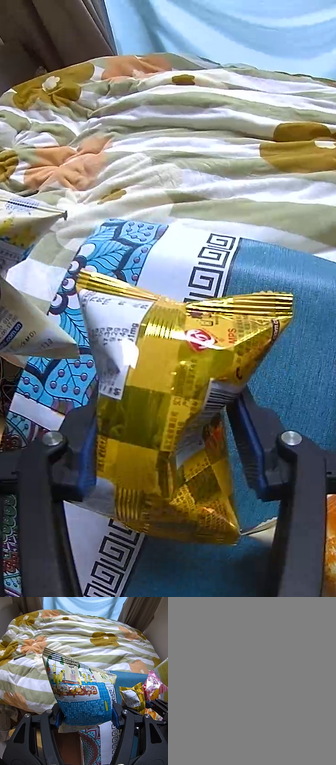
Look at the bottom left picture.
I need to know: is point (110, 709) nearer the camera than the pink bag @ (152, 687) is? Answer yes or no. Yes.
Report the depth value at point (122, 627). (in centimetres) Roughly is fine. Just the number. 75
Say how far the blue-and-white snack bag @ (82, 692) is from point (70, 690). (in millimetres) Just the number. 12
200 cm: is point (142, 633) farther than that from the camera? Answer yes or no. No.
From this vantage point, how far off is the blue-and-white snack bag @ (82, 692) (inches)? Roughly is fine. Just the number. 3
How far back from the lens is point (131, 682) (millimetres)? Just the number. 285
